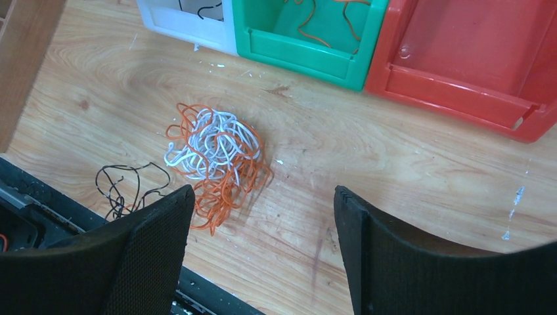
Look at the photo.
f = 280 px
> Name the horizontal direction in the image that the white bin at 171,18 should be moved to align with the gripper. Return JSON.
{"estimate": "right"}
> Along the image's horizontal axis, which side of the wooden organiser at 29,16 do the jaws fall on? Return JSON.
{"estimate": "right"}
